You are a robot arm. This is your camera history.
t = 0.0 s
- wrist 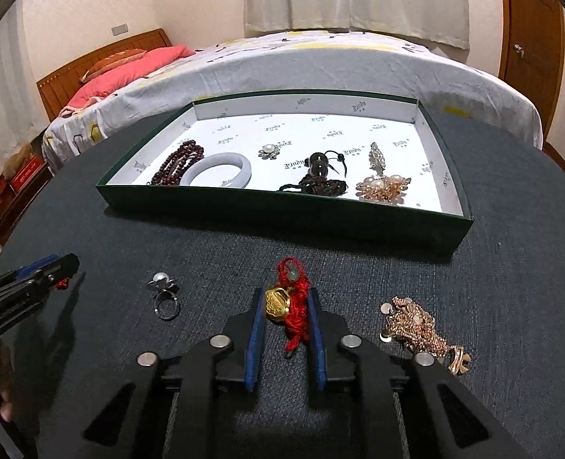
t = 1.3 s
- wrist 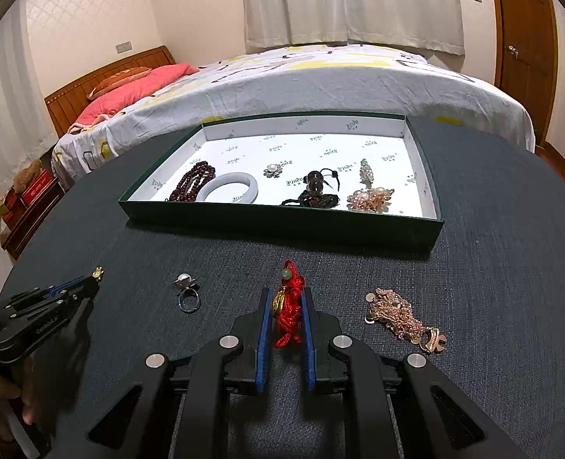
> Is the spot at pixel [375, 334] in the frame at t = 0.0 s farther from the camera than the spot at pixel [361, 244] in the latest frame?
no
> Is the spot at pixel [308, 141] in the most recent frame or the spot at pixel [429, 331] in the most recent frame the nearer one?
the spot at pixel [429, 331] in the most recent frame
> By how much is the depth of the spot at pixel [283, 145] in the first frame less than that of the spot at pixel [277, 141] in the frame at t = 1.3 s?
9.0cm
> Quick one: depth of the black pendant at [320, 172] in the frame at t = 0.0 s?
18.6cm
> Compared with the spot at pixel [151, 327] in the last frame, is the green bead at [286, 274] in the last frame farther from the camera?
no
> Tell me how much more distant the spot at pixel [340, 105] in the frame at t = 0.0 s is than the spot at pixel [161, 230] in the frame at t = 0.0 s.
8.7cm
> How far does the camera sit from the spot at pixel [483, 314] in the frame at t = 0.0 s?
10.1cm
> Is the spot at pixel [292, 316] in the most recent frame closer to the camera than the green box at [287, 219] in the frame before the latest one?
yes
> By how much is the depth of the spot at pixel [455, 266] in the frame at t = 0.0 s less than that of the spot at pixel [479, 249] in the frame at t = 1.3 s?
2.6cm
